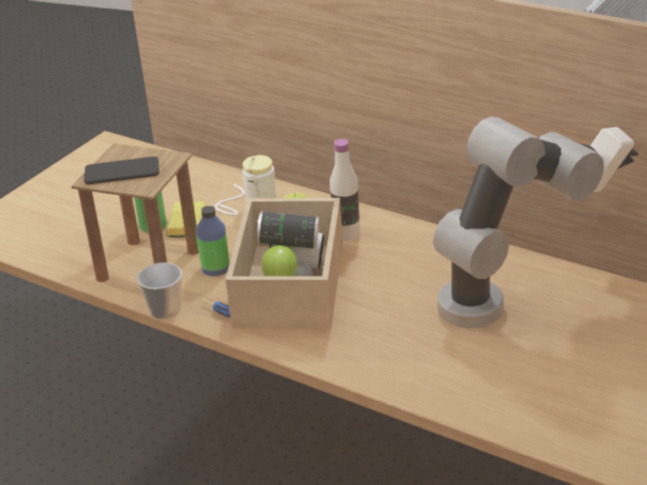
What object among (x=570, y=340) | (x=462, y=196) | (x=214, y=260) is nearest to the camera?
(x=570, y=340)

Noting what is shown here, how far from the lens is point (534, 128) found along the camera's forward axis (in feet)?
8.758

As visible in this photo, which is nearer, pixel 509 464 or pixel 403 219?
pixel 403 219

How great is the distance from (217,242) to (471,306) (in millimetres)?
550

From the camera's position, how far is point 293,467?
302.6 cm

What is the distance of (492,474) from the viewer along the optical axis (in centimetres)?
296.4

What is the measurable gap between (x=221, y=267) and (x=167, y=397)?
0.806 m

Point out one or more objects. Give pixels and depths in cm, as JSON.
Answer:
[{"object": "bottle", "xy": [345, 191], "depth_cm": 260.7}]

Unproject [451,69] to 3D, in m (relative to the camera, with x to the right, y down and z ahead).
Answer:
(0.285, -0.386, 2.710)

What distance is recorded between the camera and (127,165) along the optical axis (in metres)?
2.515

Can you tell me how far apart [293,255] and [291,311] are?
12.5 cm

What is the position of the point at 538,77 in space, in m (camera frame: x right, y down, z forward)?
(0.458, -0.352, 2.597)

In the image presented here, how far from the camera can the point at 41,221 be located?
282.9 centimetres

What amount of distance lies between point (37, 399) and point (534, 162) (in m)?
1.660

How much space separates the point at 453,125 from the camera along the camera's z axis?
2787 mm

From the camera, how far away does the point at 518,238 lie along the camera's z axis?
2.847 m

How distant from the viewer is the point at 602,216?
268.7 centimetres

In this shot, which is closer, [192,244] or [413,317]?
[413,317]
